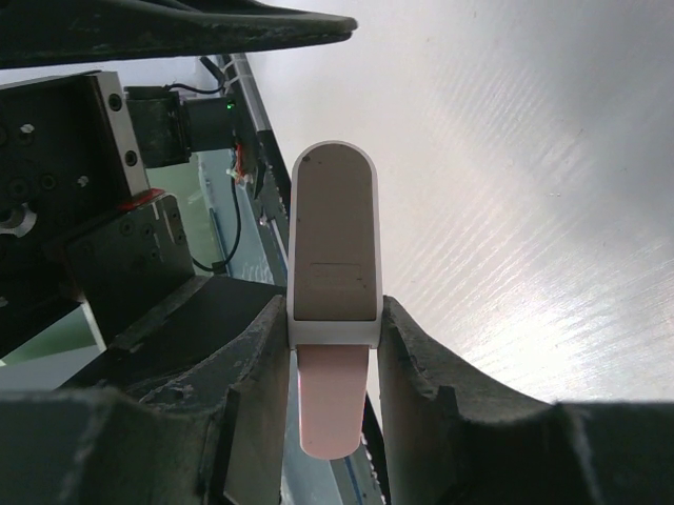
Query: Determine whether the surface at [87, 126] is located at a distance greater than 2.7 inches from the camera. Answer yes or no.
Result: yes
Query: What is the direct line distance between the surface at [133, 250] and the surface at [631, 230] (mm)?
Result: Around 164 millimetres, point to point.
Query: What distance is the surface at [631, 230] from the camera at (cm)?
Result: 13.4 centimetres or so.
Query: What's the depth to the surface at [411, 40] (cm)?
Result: 21.7 centimetres or so.
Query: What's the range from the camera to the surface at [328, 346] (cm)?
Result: The depth is 13.5 centimetres.
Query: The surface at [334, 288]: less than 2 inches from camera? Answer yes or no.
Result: no
